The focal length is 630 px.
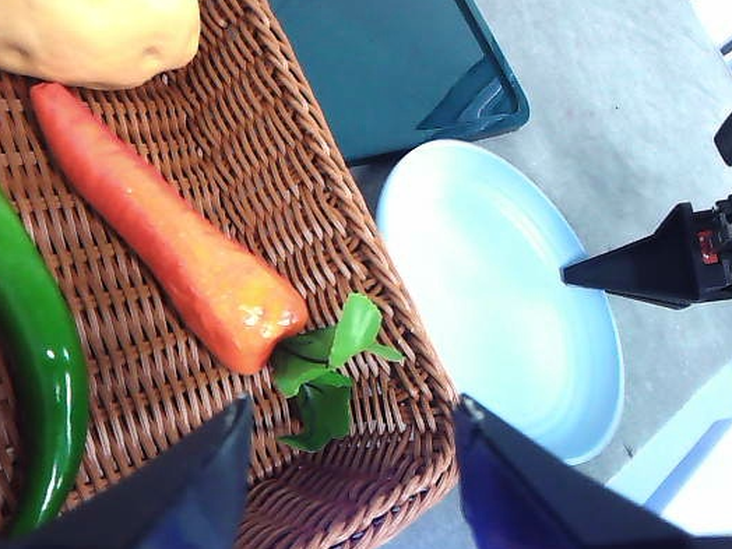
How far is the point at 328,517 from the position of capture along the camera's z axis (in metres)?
0.095

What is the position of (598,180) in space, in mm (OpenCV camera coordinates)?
(199, -80, 550)

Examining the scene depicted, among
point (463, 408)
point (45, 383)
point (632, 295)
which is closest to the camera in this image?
point (463, 408)

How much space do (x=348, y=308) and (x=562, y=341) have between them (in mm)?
250

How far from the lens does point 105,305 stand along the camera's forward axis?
0.824 feet

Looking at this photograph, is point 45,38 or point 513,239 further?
point 513,239

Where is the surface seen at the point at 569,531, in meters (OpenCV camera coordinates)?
(0.022, 0.029, 0.070)

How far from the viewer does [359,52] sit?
1.398ft

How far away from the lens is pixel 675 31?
0.818m

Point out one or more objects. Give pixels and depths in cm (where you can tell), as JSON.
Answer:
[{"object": "brown wicker basket", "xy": [358, 484]}, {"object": "carrot", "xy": [164, 239], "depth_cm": 24.5}, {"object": "tan potato", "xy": [80, 16], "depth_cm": 23.8}]

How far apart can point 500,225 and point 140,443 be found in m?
0.284

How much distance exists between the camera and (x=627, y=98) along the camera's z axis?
25.69 inches

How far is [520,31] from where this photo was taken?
57.6cm

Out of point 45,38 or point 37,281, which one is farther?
point 45,38

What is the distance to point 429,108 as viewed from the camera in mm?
447

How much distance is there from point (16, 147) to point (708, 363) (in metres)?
0.518

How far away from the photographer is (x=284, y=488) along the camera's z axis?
9.1 cm

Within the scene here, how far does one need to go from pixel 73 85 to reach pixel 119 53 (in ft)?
0.085
